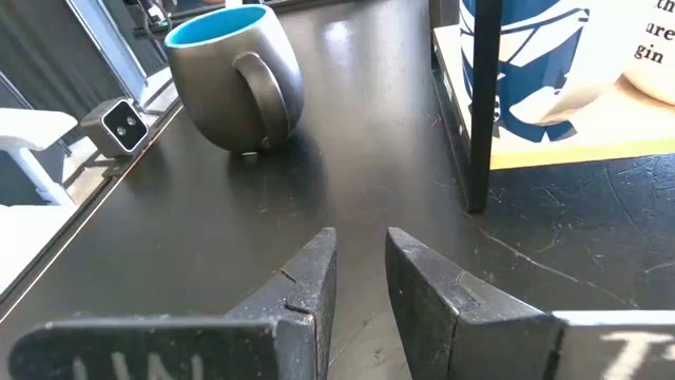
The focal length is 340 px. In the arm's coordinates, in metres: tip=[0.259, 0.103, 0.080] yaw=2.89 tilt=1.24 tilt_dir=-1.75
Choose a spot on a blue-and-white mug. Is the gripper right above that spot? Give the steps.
Blue-and-white mug: at (567, 42)
Spot straight below the gripper: (398, 363)
Offset right in the image ~ 0.092 m
Offset up in the image ~ 0.073 m
Image right, in the arm's axes = (cos(yaw), sin(yaw)) = (cos(2.89), sin(2.89)) = (-0.969, 0.249)
Image up, in the arm's axes = (-sin(yaw), cos(yaw)) = (-0.249, -0.969)
Move = offset right * image right + offset up * image up = 0.092 * (-0.969, 0.249) + 0.073 * (-0.249, -0.969) = (-0.107, -0.048) m
New position = tip + move = (0.259, 0.103) + (-0.107, -0.048) = (0.152, 0.055) m
Distance to move = sqrt((-0.107)**2 + (-0.048)**2) = 0.117 m
Lined up (within 0.02 m)? 0.117 >= 0.02, so no
